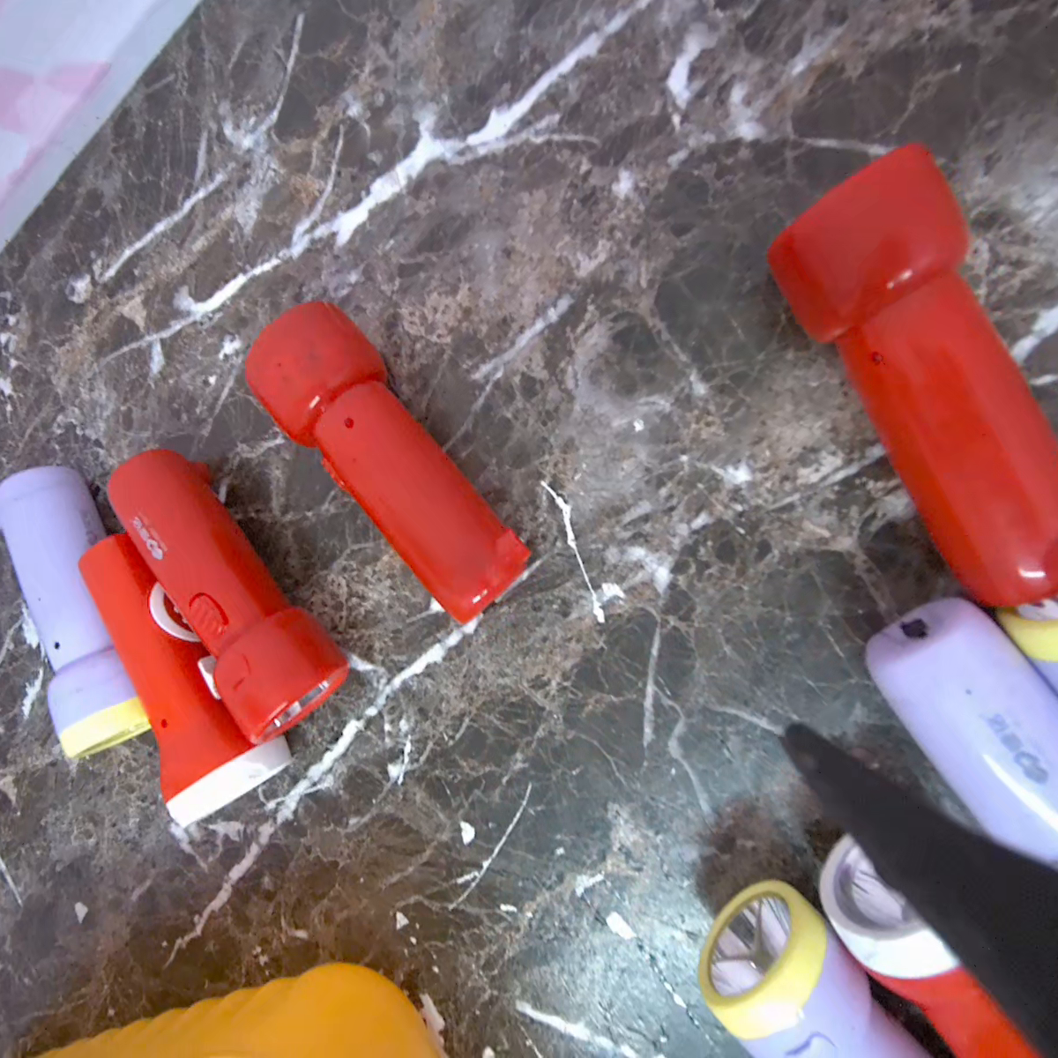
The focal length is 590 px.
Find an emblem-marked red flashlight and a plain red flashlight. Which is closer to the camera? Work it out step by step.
Emblem-marked red flashlight: at (280, 666), depth ≈ 19.7 cm
Plain red flashlight: at (868, 255), depth ≈ 14.9 cm
Depths: 14.9 < 19.7
Closer to the camera: plain red flashlight
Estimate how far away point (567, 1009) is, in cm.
20.6
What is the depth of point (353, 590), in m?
0.238
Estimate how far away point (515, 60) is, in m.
0.227
